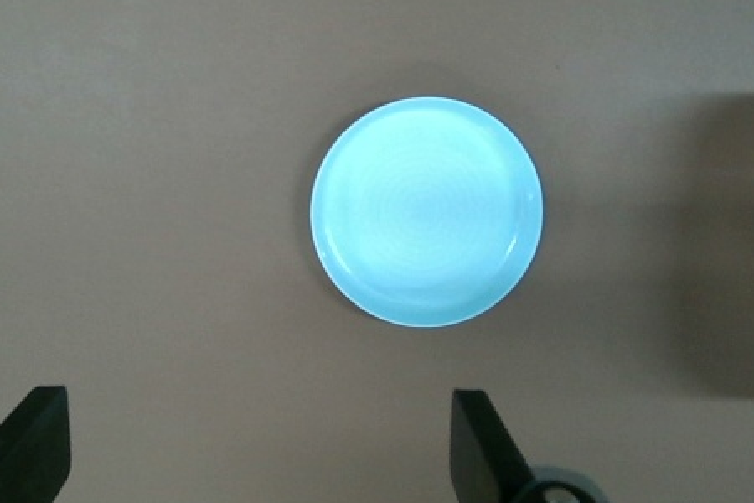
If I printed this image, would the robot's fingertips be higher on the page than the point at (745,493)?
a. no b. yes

b

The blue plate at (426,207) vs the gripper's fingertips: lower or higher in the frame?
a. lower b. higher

b

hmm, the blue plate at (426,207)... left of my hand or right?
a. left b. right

b

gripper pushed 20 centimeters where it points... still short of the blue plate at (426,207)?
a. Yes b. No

a

